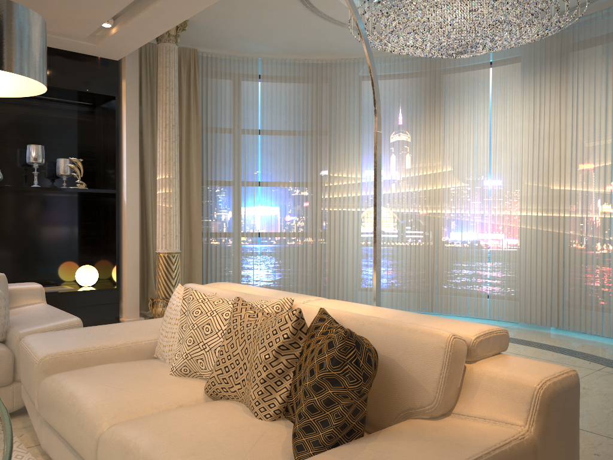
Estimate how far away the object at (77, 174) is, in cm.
507.2
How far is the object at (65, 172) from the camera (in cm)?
523.2
